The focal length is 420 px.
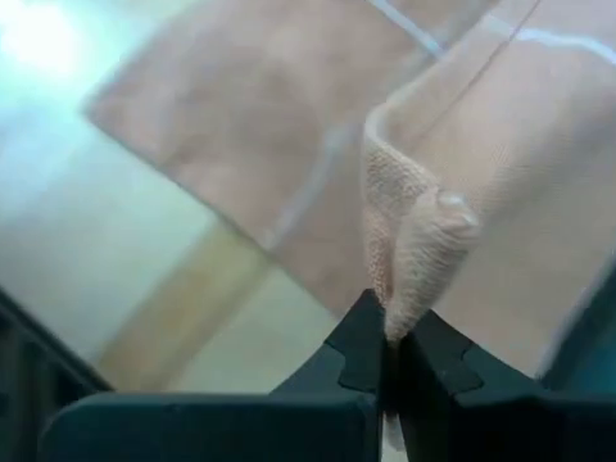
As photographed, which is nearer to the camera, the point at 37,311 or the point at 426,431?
the point at 426,431

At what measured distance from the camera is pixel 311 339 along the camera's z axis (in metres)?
0.24

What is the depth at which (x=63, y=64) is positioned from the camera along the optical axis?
0.28 metres

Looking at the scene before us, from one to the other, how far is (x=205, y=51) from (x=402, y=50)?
0.422ft

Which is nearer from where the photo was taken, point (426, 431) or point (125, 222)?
point (426, 431)

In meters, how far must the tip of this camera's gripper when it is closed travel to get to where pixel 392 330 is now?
0.03

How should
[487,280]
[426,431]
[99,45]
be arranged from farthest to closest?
[99,45] > [487,280] > [426,431]

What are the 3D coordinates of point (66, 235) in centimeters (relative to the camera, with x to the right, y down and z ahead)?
(-14.1, 0.3, 25.7)

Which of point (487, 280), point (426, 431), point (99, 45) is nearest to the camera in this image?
point (426, 431)

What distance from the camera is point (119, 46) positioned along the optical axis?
0.28 meters

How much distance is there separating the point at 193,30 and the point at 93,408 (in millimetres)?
292

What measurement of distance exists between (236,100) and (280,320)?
140 mm

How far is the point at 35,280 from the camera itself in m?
0.25

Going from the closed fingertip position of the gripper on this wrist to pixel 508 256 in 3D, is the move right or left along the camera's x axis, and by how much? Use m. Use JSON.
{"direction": "right", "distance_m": 0.093}

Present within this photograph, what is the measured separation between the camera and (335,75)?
271 mm

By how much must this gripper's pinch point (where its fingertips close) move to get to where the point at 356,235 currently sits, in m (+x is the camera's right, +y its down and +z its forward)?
(0.008, -0.017, 0.140)

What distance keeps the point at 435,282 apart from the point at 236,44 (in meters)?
0.24

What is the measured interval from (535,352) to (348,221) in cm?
13.1

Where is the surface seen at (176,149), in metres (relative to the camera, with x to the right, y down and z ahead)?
(-0.080, -0.050, 0.265)

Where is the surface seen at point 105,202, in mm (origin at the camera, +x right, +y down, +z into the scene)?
(-120, -17, 260)

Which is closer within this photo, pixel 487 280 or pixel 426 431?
pixel 426 431

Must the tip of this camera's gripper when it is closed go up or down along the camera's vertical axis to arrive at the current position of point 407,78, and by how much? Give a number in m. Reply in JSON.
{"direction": "up", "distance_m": 0.120}

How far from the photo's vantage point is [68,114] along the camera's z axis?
273 millimetres

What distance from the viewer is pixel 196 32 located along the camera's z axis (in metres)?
0.28

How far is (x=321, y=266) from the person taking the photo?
0.804 feet

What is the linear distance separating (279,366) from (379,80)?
18.8cm

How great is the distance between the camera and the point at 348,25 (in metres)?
0.28
